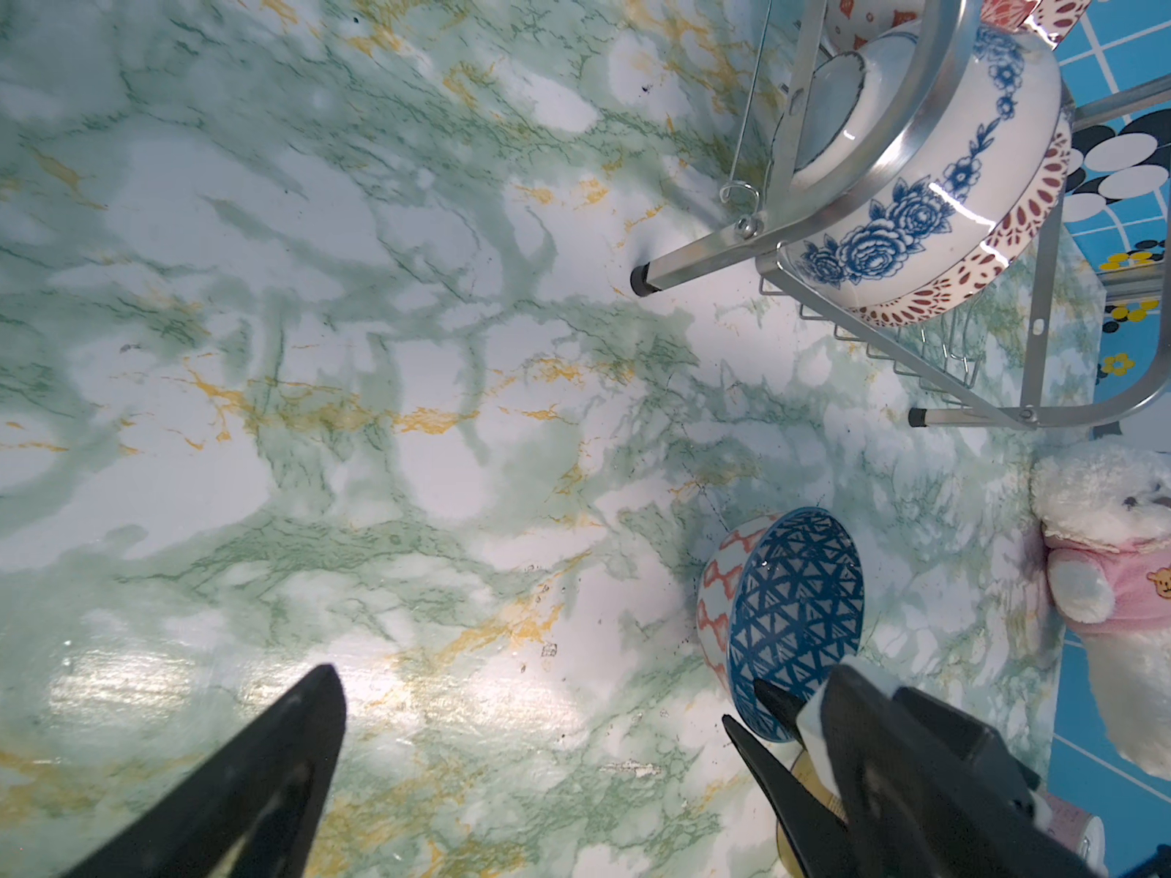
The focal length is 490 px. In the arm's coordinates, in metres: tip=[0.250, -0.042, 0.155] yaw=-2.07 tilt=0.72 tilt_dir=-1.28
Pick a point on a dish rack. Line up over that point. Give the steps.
Dish rack: pixel (816, 205)
Going straight down, the gripper lands at: (402, 541)
Gap right in the picture ≈ 0.121 m
Gap up in the picture ≈ 0.123 m
Picture right, in the arm's axes = (cos(yaw), sin(yaw)) = (cos(-2.07), sin(-2.07)) = (-0.479, -0.878)
Picture up, in the arm's axes = (-sin(yaw), cos(yaw)) = (0.878, -0.479)
Move = gap right × picture right + gap up × picture up = 0.121 × (-0.479, -0.878) + 0.123 × (0.878, -0.479) = (0.050, -0.165) m
Goal = tip + move = (0.250, -0.042) + (0.050, -0.165) = (0.300, -0.207) m
Distance to move = √(0.050² + (-0.165)²) = 0.172 m
Lined up before moving (within 0.02 m)? 0.172 ≥ 0.02, so no
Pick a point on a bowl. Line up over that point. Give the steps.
Bowl: pixel (938, 208)
Going straight down, the gripper lands at: (402, 541)
Gap right in the picture ≈ 0.165 m
Gap up in the picture ≈ 0.124 m
Picture right, in the arm's axes = (cos(yaw), sin(yaw)) = (cos(-2.07), sin(-2.07)) = (-0.479, -0.878)
Picture up, in the arm's axes = (-sin(yaw), cos(yaw)) = (0.878, -0.479)
Move = gap right × picture right + gap up × picture up = 0.165 × (-0.479, -0.878) + 0.124 × (0.878, -0.479) = (0.030, -0.204) m
Goal = tip + move = (0.250, -0.042) + (0.030, -0.204) = (0.280, -0.246) m
Distance to move = √(0.030² + (-0.204)²) = 0.206 m
Lined up before moving (within 0.02 m)? 0.206 ≥ 0.02, so no
